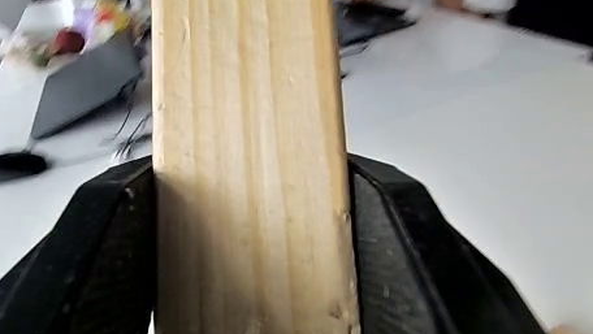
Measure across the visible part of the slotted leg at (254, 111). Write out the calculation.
True span: about 4.1 cm
Edges: (154, 113), (341, 110)
Span in pixels = sqrt((341 - 154)^2 + (113 - 110)^2) = 187 px
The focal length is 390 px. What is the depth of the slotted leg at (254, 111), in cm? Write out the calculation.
Distance = focal length * true span / span in pixels = 390 * 4.1 / 187 = 8.6 cm
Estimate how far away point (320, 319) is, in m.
0.08
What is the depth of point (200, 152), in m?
0.09
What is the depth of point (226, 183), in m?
0.08
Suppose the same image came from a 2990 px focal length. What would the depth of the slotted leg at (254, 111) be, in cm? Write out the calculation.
Distance = focal length * true span / span in pixels = 2990 * 4.1 / 187 = 65.6 cm
